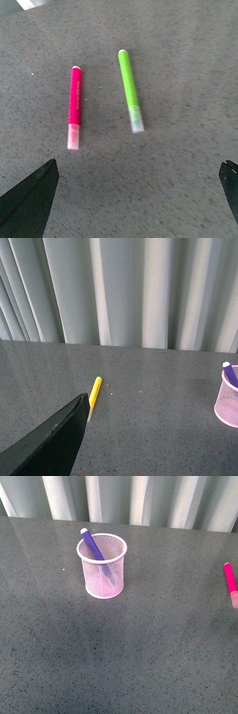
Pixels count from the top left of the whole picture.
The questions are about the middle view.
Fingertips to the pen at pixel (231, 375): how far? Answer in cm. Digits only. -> 32.2
